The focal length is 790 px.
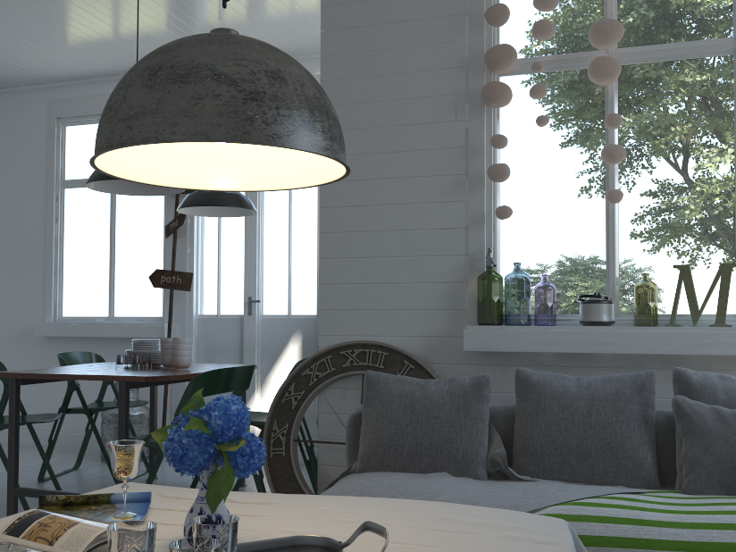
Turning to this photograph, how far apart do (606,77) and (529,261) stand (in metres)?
1.01

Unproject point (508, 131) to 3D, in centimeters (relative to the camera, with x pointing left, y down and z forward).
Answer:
(-77, -79, 438)

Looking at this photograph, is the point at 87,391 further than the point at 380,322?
Yes

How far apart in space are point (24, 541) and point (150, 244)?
6.11 meters

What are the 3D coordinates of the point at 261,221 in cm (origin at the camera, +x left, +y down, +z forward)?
(99, -50, 731)

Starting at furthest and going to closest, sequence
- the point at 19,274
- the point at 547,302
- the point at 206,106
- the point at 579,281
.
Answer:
the point at 547,302 > the point at 19,274 > the point at 579,281 > the point at 206,106

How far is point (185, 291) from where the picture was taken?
7437 millimetres

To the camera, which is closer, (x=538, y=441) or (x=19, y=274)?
(x=538, y=441)

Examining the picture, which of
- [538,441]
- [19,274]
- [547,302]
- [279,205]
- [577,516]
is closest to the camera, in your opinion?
[577,516]

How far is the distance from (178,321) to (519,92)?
4280mm

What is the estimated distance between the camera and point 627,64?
4.22m

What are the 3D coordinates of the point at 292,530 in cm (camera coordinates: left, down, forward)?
(19, 63, 196)

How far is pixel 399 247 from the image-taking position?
175 inches

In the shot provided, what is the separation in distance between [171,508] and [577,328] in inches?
96.3

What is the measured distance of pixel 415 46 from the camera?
449cm

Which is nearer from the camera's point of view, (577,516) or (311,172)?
(311,172)

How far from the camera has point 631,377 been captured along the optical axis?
3659mm

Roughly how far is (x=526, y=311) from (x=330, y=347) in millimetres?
6971

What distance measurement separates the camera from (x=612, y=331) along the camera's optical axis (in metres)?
3.94

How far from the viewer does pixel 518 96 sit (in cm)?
438

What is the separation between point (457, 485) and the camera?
3.36 m

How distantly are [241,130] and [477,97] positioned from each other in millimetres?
2975

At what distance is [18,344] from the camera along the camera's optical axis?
26.2 feet
